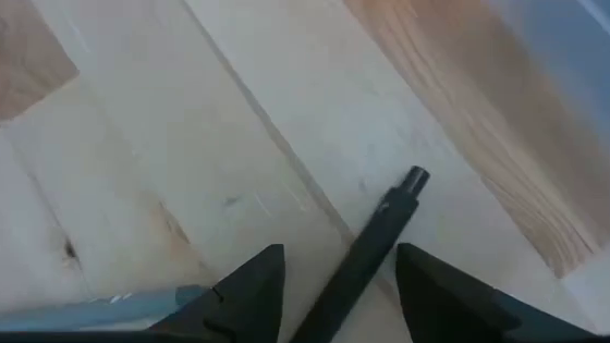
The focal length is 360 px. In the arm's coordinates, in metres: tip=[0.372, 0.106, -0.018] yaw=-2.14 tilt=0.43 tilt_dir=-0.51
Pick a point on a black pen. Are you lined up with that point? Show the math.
Black pen: pixel (363, 259)
Going straight down, the gripper lands at: (341, 258)
Gap right in the image ≈ 0.006 m
Gap up in the image ≈ 0.000 m
Image right, in the arm's axes = (cos(yaw), sin(yaw)) = (cos(-2.14), sin(-2.14)) = (-0.539, -0.842)
Image up, in the arm's axes = (-sin(yaw), cos(yaw)) = (0.842, -0.539)
Move = gap right × image right + gap up × image up = 0.006 × (-0.539, -0.842) + 0.000 × (0.842, -0.539) = (-0.003, -0.005) m
Target = tip + move = (0.372, 0.106) + (-0.003, -0.005) = (0.369, 0.101) m
Distance to move = √((-0.003)² + (-0.005)²) = 0.006 m
Lined up (within 0.02 m)? 0.006 < 0.02, so yes
